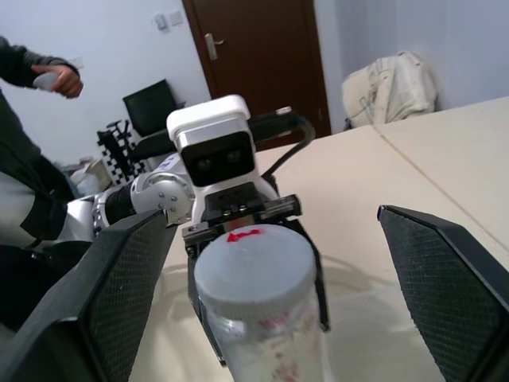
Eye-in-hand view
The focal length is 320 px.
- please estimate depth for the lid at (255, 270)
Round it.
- 4 inches
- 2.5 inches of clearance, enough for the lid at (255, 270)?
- Yes
